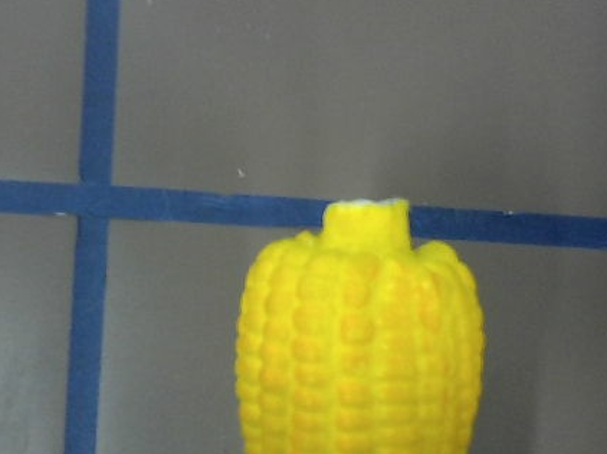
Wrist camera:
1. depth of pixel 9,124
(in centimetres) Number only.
20.3
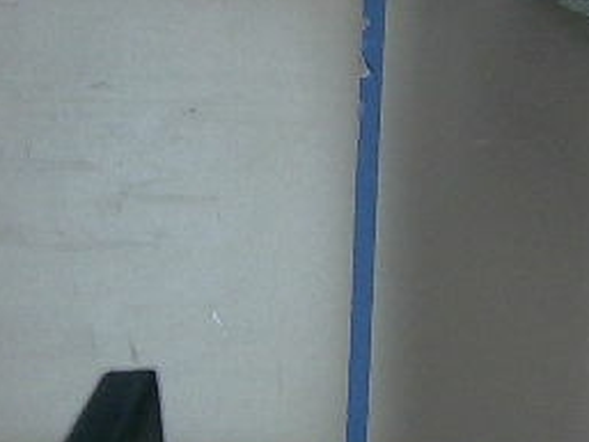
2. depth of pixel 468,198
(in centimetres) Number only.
46.4
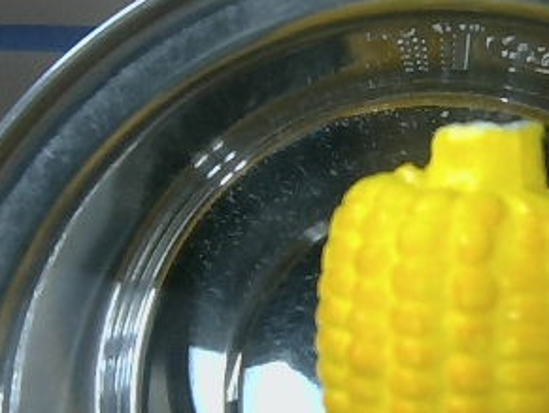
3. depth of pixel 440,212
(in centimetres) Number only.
13.0
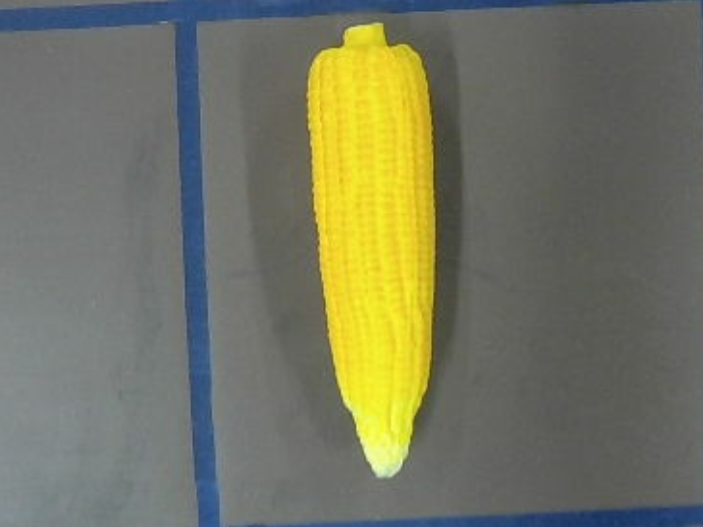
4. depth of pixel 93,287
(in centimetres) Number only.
39.5
